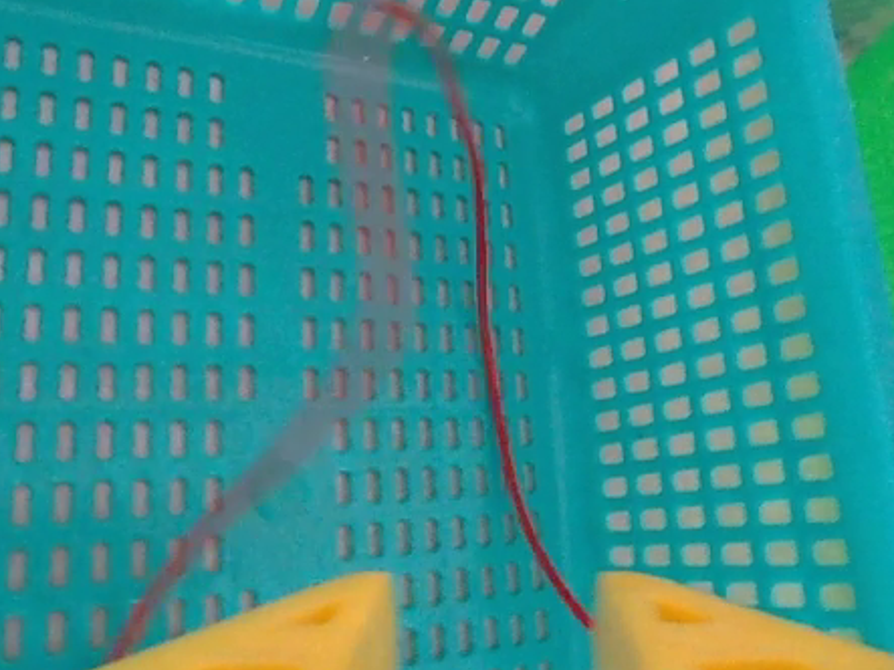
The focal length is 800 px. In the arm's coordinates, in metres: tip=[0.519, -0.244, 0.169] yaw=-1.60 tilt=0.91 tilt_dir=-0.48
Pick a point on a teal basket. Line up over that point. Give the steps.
Teal basket: pixel (703, 233)
Where the gripper would land: (232, 603)
Gap right in the image ≈ 0.110 m
Gap up in the image ≈ 0.102 m
Image right, in the arm's axes = (cos(yaw), sin(yaw)) = (cos(-1.60), sin(-1.60)) = (-0.029, -1.000)
Image up, in the arm's axes = (-sin(yaw), cos(yaw)) = (1.000, -0.029)
Move = gap right × image right + gap up × image up = 0.110 × (-0.029, -1.000) + 0.102 × (1.000, -0.029) = (0.099, -0.113) m
Goal = tip + move = (0.519, -0.244) + (0.099, -0.113) = (0.618, -0.357) m
Distance to move = √(0.099² + (-0.113)²) = 0.150 m
Lined up before the move (within 0.02 m)? 0.150 ≥ 0.02, so no
